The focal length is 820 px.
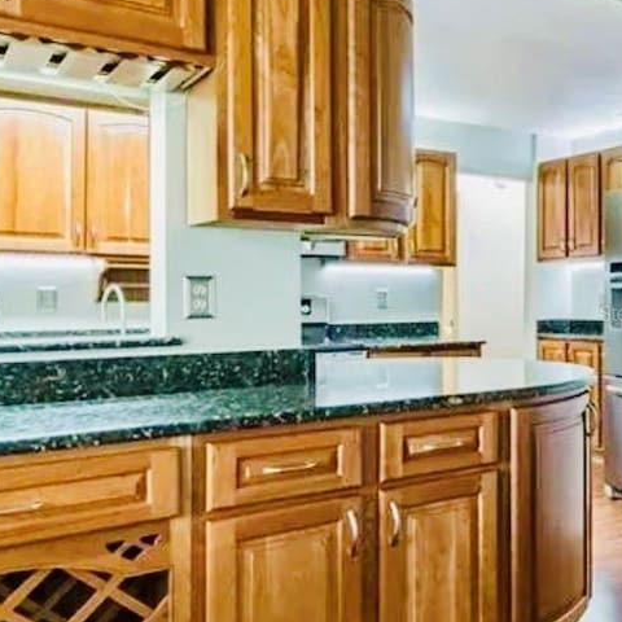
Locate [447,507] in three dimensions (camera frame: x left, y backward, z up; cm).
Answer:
(-36, -216, -52)

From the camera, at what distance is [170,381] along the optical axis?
233 centimetres

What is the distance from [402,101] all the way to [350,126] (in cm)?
26

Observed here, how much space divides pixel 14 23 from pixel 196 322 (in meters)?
0.98

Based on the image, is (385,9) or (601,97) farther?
(601,97)

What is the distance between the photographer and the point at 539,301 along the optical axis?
20.7ft

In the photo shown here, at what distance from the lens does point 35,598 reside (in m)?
1.85

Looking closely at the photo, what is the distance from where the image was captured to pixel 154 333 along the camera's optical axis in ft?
7.96

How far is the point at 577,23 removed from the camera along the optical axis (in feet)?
12.5

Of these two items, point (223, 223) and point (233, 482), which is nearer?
point (233, 482)

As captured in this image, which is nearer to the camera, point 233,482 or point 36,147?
point 233,482

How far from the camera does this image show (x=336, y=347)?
4.93m

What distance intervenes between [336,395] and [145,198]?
51.2 inches

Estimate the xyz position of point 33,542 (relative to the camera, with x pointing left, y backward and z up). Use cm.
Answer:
(54, -156, -45)

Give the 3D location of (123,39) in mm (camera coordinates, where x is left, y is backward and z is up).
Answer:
(465, -2010, 674)

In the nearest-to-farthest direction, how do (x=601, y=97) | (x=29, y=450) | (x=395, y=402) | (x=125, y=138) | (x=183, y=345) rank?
(x=29, y=450) → (x=395, y=402) → (x=183, y=345) → (x=125, y=138) → (x=601, y=97)

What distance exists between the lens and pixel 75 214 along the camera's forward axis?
3.01 metres

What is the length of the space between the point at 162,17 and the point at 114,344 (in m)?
0.89

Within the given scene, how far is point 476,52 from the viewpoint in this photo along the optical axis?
4.33 meters

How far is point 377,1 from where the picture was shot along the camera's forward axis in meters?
2.45

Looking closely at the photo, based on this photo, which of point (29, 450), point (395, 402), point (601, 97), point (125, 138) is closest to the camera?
point (29, 450)

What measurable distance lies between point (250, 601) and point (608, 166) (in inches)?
186

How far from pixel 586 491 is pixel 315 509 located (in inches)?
45.9
